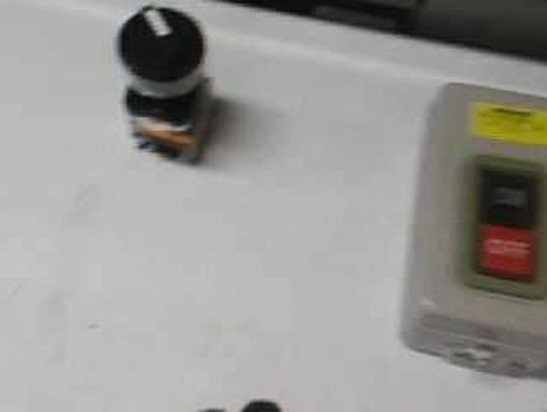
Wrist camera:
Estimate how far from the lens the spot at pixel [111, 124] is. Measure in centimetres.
37.3 centimetres.
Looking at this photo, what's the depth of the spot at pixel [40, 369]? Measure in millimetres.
323 millimetres.
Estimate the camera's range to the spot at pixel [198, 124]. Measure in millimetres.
347 millimetres.
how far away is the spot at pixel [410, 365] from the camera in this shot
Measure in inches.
13.2 inches.
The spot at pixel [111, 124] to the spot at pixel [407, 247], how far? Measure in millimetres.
143 millimetres.
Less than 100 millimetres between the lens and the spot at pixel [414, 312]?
Nope.
